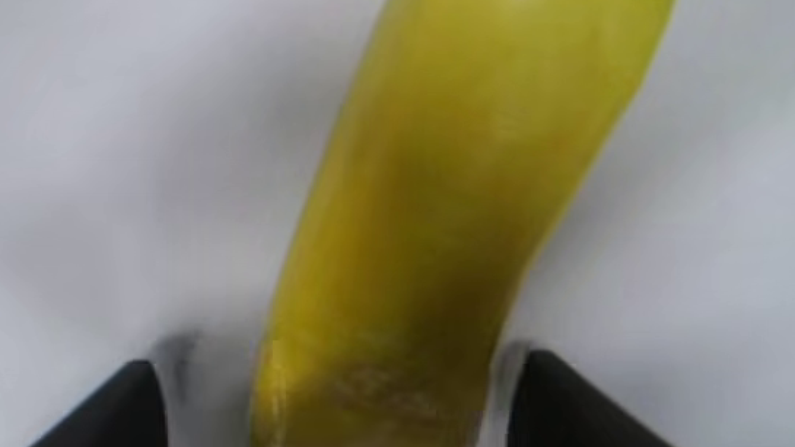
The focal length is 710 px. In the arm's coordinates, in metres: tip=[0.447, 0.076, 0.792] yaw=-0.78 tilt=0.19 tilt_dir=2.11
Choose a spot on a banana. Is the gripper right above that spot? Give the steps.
Banana: pixel (460, 294)
Spot straight below the gripper: (341, 410)
Gap right in the image ≈ 0.018 m
Gap up in the image ≈ 0.021 m
Image right, in the arm's axes = (cos(yaw), sin(yaw)) = (cos(-0.78), sin(-0.78)) = (0.711, -0.703)
Image up, in the arm's axes = (-sin(yaw), cos(yaw)) = (0.703, 0.711)
Move = gap right × image right + gap up × image up = 0.018 × (0.711, -0.703) + 0.021 × (0.703, 0.711) = (0.028, 0.002) m
Goal = tip + move = (0.447, 0.076) + (0.028, 0.002) = (0.475, 0.078) m
Distance to move = √(0.028² + 0.002²) = 0.028 m
Lined up (within 0.02 m)? 0.028 ≥ 0.02, so no
